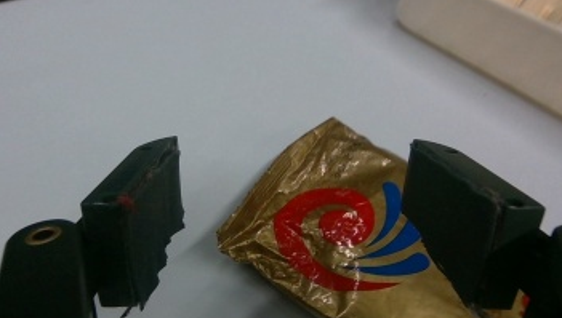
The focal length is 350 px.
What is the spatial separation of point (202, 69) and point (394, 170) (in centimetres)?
13.2

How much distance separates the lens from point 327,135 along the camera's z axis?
174 mm

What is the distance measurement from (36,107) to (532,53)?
11.63 inches

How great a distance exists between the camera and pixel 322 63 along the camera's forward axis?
242 millimetres

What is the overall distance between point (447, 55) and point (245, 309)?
0.241 meters

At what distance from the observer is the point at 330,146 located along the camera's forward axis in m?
0.168

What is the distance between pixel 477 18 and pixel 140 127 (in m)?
0.227

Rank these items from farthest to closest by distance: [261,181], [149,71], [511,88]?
[511,88]
[149,71]
[261,181]

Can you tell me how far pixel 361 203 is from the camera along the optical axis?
0.469ft

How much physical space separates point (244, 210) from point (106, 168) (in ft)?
0.244

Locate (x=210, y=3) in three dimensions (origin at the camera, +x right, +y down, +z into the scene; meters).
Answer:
(-0.056, -0.123, 0.270)

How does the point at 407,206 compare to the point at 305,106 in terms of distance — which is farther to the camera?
the point at 305,106

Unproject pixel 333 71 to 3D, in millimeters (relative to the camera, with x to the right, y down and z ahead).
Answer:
(36, -60, 237)

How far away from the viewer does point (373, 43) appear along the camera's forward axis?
0.267 metres

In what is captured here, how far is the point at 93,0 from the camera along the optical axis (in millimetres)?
249

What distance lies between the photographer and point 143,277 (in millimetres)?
71

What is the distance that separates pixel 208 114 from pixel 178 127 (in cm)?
1.9

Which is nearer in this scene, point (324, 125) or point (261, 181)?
point (261, 181)

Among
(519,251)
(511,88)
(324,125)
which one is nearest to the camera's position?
(519,251)

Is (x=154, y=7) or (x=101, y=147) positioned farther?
(x=154, y=7)

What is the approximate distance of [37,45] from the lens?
20.8 cm

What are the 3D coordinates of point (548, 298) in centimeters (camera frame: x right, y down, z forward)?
(4.9, 2.6, 6.7)

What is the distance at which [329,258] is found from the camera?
0.416 ft
